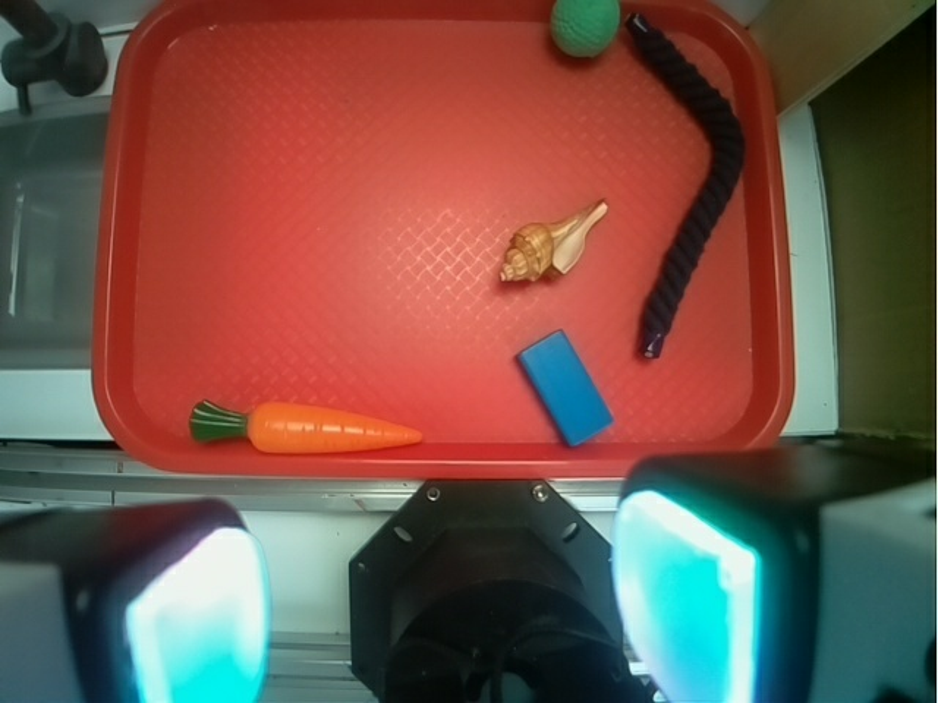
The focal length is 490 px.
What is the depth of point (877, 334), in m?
0.27
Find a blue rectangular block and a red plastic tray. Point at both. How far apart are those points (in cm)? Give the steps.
Blue rectangular block: at (563, 387), depth ≈ 27.8 cm
Red plastic tray: at (295, 176), depth ≈ 29.1 cm
Difference in the image plane ≈ 20.4 cm
Depth difference = 29.1 - 27.8 = 1.3 cm
Straight-line distance = √(difference in the image plane² + depth difference²) = √(20.4² + 1.3²) = 20.4 cm
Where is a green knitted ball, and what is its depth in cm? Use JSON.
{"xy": [585, 25], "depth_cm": 27.0}
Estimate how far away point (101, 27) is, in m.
0.30
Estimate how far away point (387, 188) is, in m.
0.29
